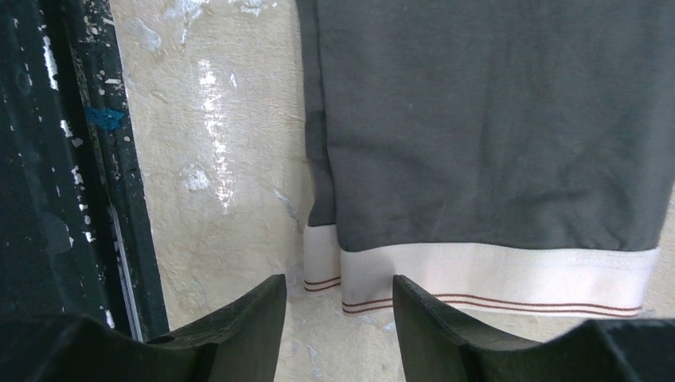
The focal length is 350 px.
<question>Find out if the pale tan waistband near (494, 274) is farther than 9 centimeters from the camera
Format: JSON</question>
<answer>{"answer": true}</answer>
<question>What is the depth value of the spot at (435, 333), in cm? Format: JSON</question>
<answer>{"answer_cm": 7.9}</answer>
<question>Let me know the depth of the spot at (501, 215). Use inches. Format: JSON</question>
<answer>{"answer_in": 6.0}</answer>
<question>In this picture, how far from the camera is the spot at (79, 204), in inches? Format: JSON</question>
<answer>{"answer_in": 5.7}</answer>
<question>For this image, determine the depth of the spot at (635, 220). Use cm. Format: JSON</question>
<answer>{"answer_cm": 14.3}</answer>
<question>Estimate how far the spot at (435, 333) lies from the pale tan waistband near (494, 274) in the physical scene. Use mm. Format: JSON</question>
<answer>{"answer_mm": 92}</answer>
